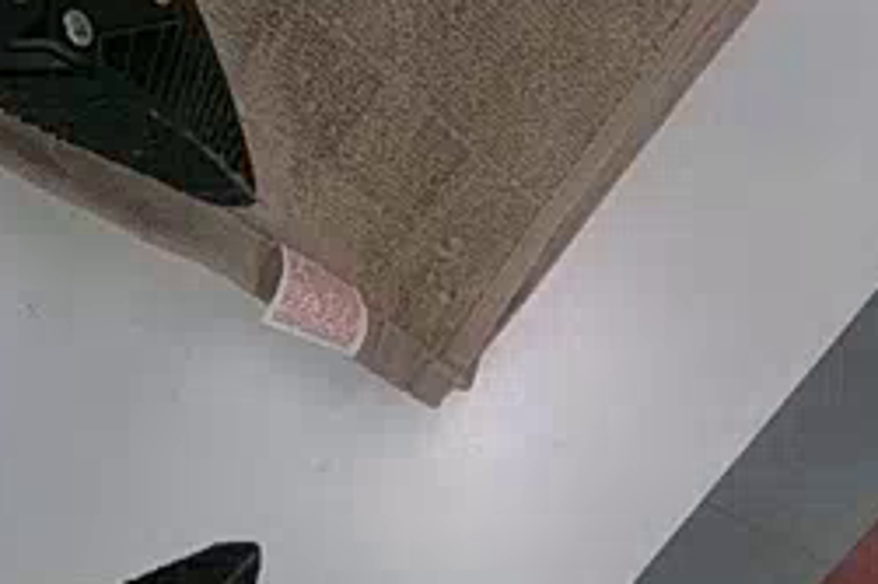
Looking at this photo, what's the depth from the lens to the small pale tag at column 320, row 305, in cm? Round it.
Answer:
The distance between the lens and the small pale tag at column 320, row 305 is 20 cm.
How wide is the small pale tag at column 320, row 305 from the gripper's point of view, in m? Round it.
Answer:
The small pale tag at column 320, row 305 has a width of 0.02 m.
